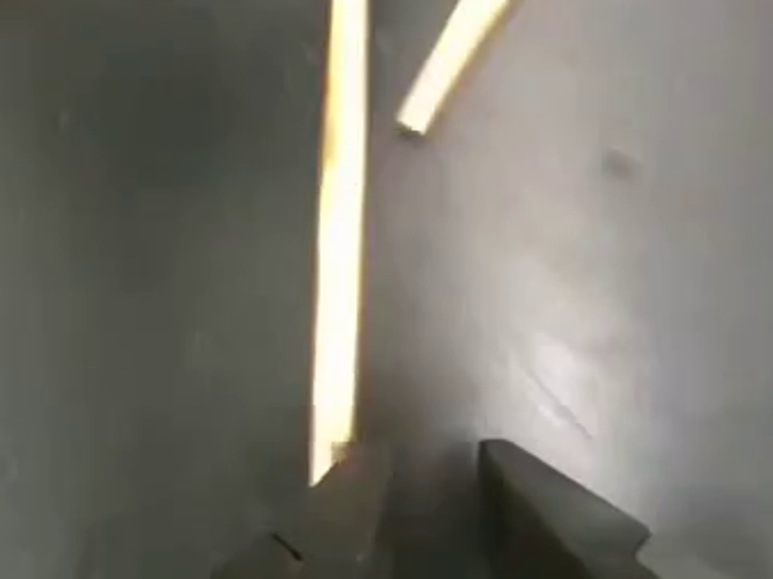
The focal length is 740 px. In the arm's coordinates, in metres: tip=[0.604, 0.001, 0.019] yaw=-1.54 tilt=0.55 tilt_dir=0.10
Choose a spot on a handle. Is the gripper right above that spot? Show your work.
Handle: pixel (328, 424)
Spot straight below the gripper: (440, 468)
Error right in the image ≈ -0.017 m
Error up in the image ≈ 0.007 m
Image right, in the arm's axes = (cos(yaw), sin(yaw)) = (cos(-1.54), sin(-1.54)) = (0.031, -1.000)
Image up, in the arm's axes = (-sin(yaw), cos(yaw)) = (1.000, 0.031)
Move = error right × image right + error up × image up = -0.017 × (0.031, -1.000) + 0.007 × (1.000, 0.031) = (0.006, 0.017) m
Target = tip + move = (0.604, 0.001) + (0.006, 0.017) = (0.610, 0.018) m
Length of the move = √(0.006² + 0.017²) = 0.018 m
Lined up (within 0.02 m)? 0.018 < 0.02, so yes
